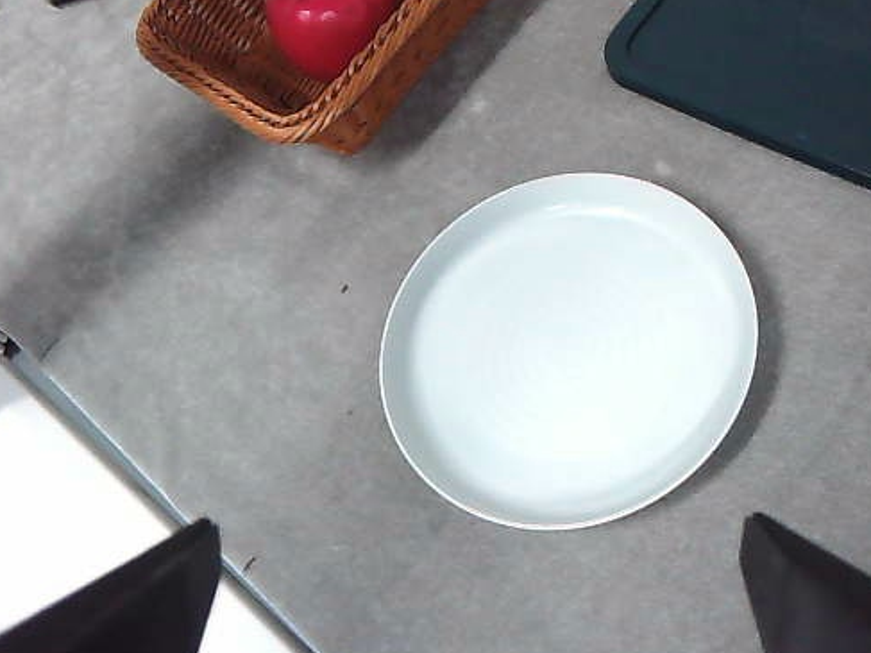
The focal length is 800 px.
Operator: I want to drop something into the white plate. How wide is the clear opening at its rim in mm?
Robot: 174 millimeters.
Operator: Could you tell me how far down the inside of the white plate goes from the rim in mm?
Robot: 12 millimeters.
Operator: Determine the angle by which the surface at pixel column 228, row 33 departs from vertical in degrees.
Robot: 26°.
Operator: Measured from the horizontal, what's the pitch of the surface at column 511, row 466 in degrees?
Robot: 3°.
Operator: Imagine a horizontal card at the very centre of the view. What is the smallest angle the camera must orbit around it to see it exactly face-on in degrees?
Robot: 33°.
